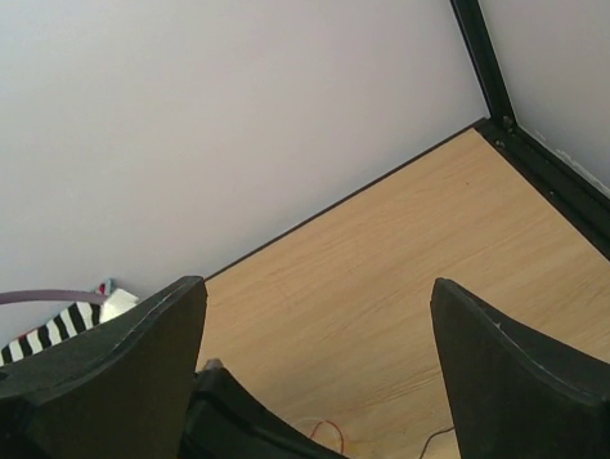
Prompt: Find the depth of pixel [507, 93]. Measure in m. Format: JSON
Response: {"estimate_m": 0.770}

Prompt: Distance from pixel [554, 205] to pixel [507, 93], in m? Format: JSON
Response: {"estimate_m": 0.235}

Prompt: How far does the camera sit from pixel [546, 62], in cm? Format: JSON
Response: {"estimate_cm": 59.5}

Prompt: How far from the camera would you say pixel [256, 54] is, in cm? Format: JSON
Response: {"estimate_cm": 71.7}

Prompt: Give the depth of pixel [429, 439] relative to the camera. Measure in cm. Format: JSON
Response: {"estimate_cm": 48.5}

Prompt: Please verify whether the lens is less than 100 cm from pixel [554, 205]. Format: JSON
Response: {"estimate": true}

